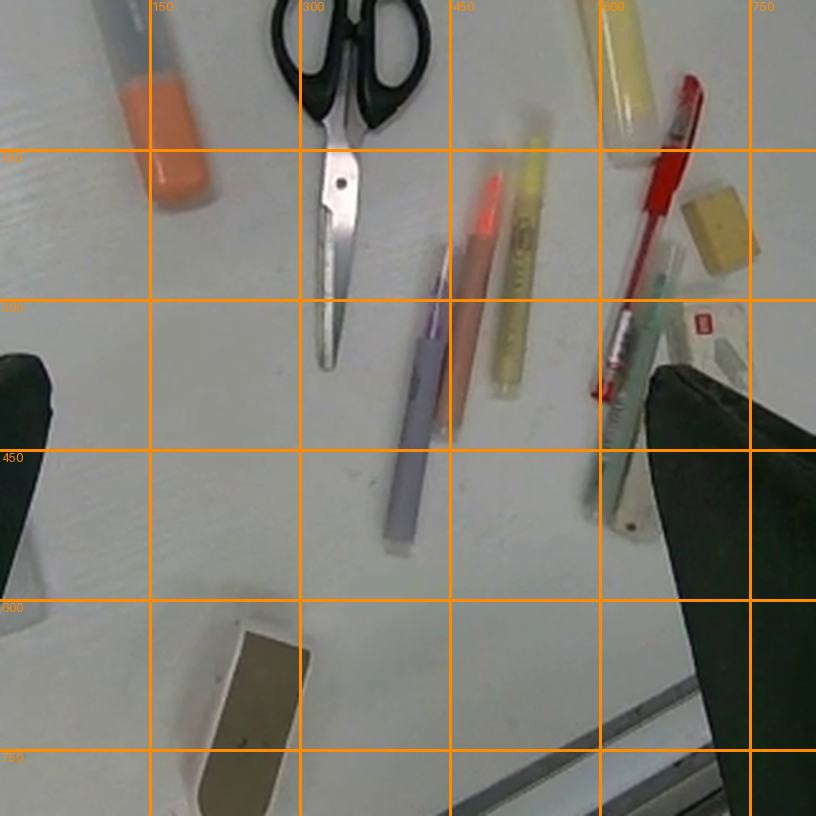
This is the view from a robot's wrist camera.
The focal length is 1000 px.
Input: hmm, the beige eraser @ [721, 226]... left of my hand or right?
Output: Right.
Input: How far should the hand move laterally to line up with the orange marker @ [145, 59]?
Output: 80mm left.
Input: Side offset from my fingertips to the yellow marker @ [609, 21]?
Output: 102mm right.
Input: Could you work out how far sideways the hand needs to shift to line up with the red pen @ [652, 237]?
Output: 119mm right.
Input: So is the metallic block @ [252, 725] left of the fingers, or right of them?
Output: Left.
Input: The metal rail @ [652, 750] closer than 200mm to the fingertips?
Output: No.
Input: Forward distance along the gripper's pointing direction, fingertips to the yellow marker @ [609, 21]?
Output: Roughly 263mm.
